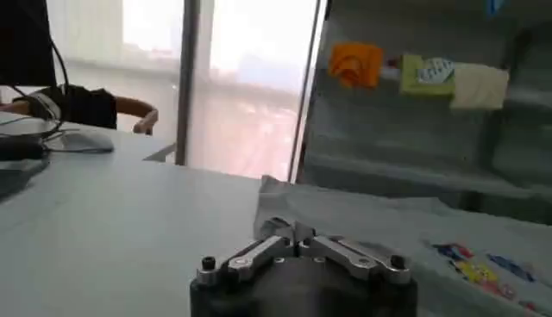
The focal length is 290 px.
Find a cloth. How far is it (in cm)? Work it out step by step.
Pixel: (357, 58)
Endpoints: (330, 64), (380, 66)
Apparent span = √((380 − 330)² + (66 − 64)²) = 50 px
Physical span ≈ 18.2 cm
Distance = focal length × physical span ÷ apparent span = 290 × 18.2 ÷ 50 = 105.6 cm
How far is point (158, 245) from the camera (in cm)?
33.0
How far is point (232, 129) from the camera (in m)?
1.73
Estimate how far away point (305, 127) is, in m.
0.99
